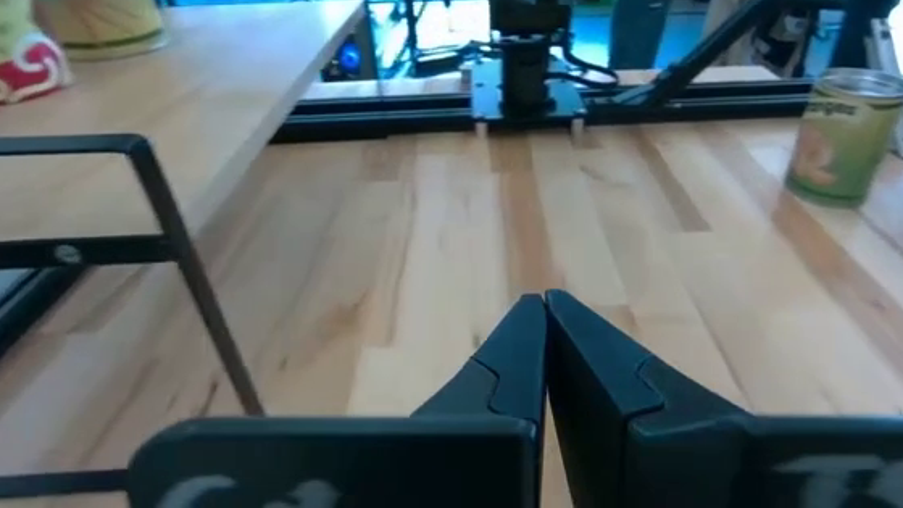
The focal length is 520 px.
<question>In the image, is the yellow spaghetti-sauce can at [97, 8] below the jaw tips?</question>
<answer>No</answer>
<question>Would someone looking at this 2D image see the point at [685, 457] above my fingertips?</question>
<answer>No</answer>
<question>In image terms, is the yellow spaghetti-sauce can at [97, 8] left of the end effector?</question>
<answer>Yes</answer>
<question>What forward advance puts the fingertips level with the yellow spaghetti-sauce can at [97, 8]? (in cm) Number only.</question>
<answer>26.4</answer>
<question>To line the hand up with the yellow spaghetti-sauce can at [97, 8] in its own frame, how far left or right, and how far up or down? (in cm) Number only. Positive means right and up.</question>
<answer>(-26.6, 7.2)</answer>
